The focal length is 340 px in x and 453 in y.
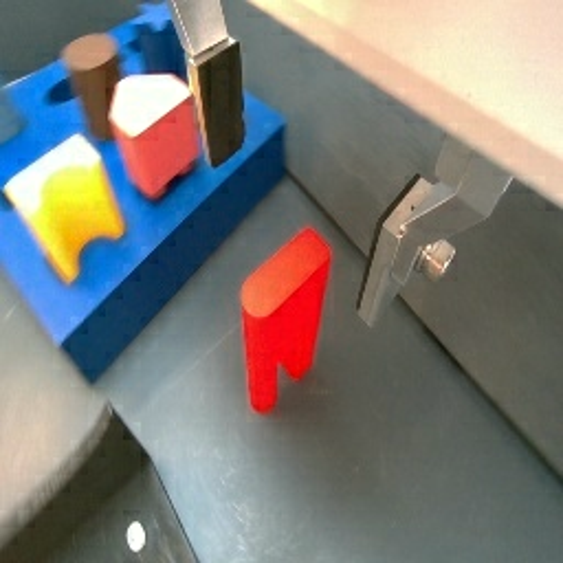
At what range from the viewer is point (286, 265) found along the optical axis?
17.8cm

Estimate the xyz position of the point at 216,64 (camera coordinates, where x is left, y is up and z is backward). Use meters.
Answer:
(0.022, 0.061, -0.127)

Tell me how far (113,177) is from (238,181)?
0.334ft

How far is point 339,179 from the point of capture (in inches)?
12.38

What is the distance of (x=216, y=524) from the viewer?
214 mm

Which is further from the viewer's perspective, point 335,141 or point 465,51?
point 335,141

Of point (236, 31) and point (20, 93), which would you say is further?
point (236, 31)

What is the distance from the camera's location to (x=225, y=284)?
29.4 centimetres

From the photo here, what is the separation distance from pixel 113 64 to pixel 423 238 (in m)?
0.269

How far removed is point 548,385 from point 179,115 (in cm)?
28.8

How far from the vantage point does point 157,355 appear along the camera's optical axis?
0.868 ft

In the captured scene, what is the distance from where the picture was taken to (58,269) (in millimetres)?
226

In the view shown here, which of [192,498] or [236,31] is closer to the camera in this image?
[192,498]

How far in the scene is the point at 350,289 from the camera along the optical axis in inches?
11.59

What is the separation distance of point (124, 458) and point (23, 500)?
0.269ft

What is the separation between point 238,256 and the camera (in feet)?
1.011

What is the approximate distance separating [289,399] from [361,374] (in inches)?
2.26

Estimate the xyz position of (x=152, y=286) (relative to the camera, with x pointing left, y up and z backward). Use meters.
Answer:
(0.093, -0.003, -0.261)

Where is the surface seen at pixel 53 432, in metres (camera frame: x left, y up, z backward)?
(0.154, -0.079, -0.237)

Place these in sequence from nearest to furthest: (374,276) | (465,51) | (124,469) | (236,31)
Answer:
(465,51)
(374,276)
(124,469)
(236,31)

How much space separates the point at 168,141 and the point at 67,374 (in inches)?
5.95

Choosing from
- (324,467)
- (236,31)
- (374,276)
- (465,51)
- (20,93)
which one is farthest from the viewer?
(236,31)

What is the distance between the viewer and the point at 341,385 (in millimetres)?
256
